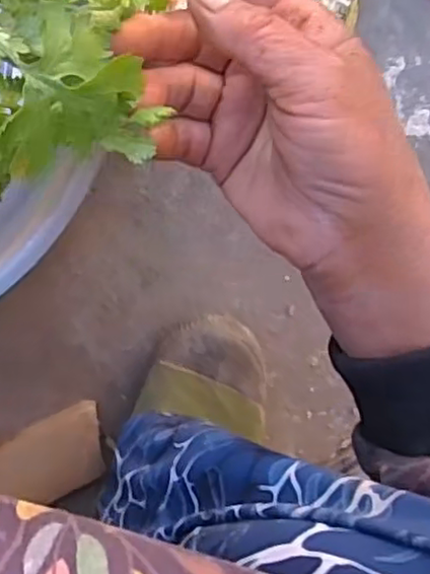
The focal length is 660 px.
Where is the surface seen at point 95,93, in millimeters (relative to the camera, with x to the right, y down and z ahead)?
(-38, -61, 200)

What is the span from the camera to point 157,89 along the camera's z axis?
24.1 cm

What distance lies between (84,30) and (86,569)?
15.0 centimetres

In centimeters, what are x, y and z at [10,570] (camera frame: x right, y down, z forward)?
(-4.7, 6.4, 15.2)

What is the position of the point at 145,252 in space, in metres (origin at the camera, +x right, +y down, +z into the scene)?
(-0.051, -0.026, 0.466)

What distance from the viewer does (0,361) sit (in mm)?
471

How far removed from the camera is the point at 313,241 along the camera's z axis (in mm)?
261

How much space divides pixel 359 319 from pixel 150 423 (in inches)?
8.08

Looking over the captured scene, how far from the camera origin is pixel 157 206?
45.3 cm

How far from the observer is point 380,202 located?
0.24m

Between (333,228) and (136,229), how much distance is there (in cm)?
22.7

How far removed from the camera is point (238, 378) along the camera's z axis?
1.561 feet

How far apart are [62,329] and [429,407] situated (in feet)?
0.90

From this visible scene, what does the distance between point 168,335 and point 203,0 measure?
270 mm

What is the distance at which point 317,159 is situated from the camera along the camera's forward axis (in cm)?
23.5

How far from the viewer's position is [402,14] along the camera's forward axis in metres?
0.45

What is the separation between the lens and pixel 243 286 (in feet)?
1.62

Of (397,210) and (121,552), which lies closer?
(121,552)

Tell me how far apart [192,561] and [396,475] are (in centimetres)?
15.6
